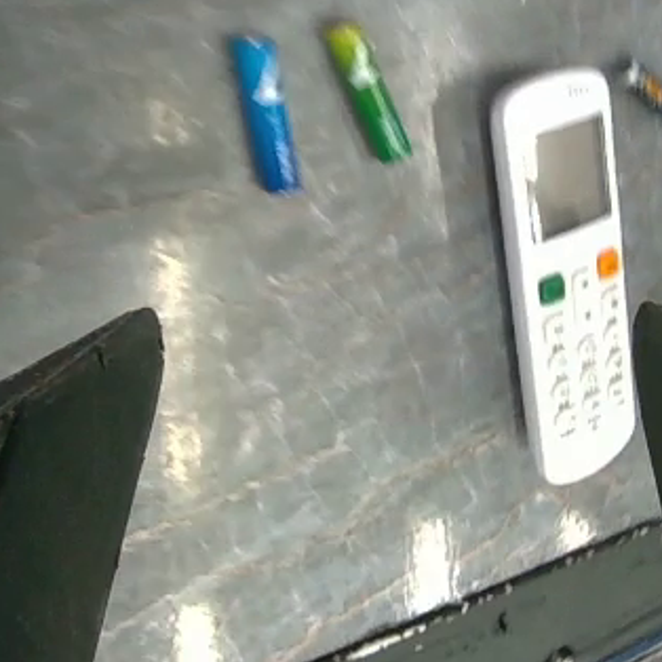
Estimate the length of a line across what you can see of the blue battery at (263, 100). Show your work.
Real size ≈ 4.3 cm
Endpoints: (250, 34), (283, 191)
Size in pixels = √((283 − 250)² + (191 − 34)²) = 160 px
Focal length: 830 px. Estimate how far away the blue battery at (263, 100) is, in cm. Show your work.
Distance from the camera = focal length × real size / size in pixels = 830 × 4.3 / 160 = 22.3 cm
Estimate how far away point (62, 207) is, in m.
0.206
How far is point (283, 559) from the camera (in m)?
0.261
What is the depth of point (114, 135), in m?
0.209
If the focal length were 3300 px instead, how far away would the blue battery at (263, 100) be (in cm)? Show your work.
Distance from the camera = focal length × real size / size in pixels = 3300 × 4.3 / 160 = 88.7 cm
